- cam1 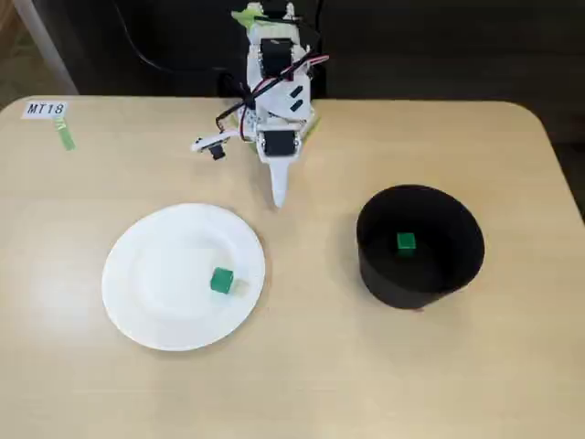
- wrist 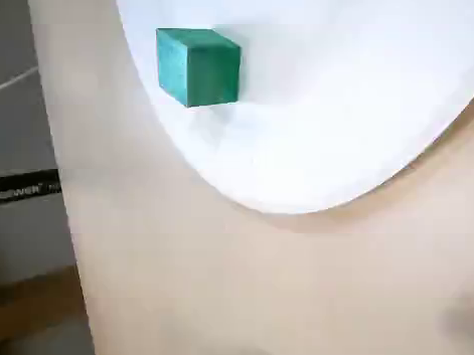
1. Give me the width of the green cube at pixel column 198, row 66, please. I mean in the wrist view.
0.030 metres
